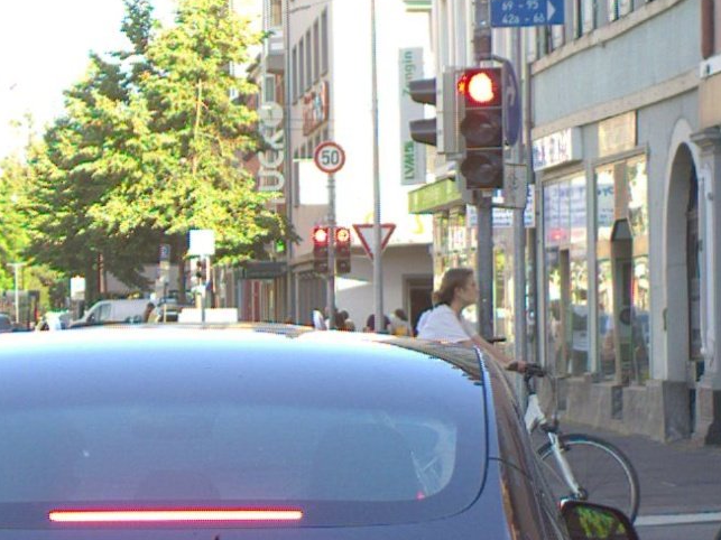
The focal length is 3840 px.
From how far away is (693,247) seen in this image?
1728 inches

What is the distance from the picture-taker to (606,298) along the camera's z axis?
51512mm

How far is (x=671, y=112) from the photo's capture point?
45.1 metres

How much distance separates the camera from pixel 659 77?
46.2 metres

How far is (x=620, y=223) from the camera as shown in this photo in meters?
49.5

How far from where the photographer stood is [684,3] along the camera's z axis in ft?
144

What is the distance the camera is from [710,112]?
42413 mm
